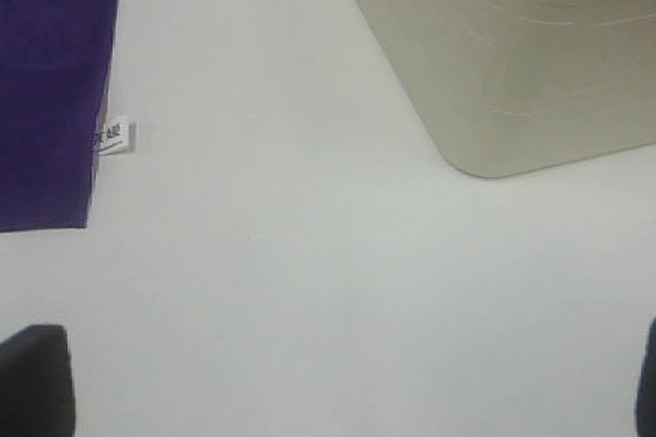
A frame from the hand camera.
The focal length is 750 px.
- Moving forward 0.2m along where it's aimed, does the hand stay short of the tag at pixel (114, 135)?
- Yes
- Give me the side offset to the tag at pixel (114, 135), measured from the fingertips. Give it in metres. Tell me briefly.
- From here, 0.137m left.
